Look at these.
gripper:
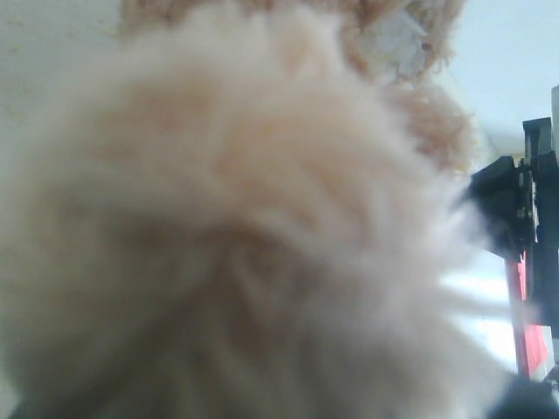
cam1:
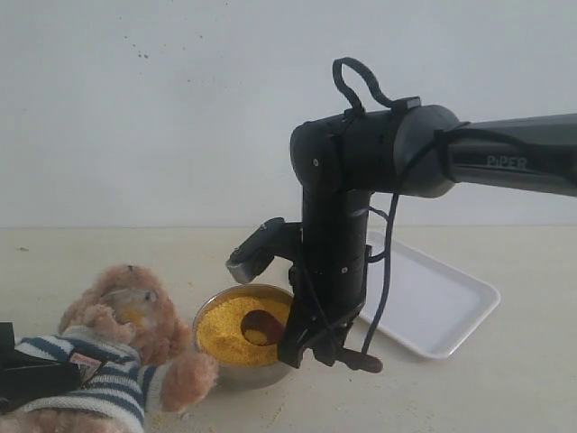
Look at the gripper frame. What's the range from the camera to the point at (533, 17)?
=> Approx. 70.7 cm.
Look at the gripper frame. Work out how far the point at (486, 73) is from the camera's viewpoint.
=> Approx. 86.7 cm.
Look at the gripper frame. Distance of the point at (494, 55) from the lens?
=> Approx. 80.9 cm.
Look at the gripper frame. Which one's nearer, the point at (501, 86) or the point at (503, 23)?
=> The point at (503, 23).
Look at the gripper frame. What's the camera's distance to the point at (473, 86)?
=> Approx. 91.5 cm.
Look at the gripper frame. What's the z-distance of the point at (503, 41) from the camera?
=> Approx. 76.9 cm.
